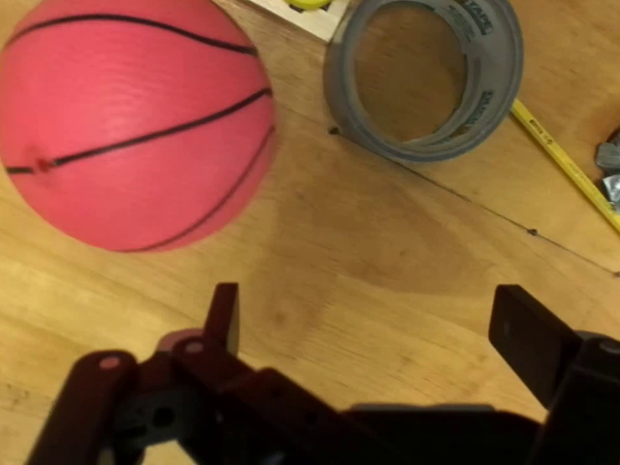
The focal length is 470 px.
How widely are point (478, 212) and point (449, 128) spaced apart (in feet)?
0.195

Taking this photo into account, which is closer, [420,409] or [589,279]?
[420,409]

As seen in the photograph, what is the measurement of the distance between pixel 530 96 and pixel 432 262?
4.39 inches

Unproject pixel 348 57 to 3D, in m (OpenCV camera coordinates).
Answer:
(0.018, -0.082, 0.224)

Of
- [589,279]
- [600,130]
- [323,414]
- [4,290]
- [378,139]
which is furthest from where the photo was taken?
[589,279]

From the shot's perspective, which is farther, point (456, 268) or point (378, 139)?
point (456, 268)

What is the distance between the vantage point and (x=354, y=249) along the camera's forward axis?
0.966ft

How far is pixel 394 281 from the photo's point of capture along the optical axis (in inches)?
11.92

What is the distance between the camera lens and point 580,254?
1.027 ft

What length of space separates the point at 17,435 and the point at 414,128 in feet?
1.041

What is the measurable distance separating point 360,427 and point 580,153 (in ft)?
0.913

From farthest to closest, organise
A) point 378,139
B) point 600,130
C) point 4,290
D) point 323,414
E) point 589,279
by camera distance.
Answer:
point 589,279, point 600,130, point 4,290, point 378,139, point 323,414

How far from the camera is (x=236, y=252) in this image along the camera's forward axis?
0.938 feet

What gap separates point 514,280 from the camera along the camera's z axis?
12.30 inches

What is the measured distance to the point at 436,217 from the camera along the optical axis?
0.296 metres

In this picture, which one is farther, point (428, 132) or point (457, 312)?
point (457, 312)

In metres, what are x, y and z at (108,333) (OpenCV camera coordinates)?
(-0.126, 0.063, 0.288)

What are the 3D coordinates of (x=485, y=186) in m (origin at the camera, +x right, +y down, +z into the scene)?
(0.106, -0.028, 0.294)

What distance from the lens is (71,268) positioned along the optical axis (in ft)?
0.903

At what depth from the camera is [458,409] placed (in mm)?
99

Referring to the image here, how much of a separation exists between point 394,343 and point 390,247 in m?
0.066

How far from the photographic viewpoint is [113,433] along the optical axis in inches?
3.59

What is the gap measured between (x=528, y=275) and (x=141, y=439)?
27.1 centimetres
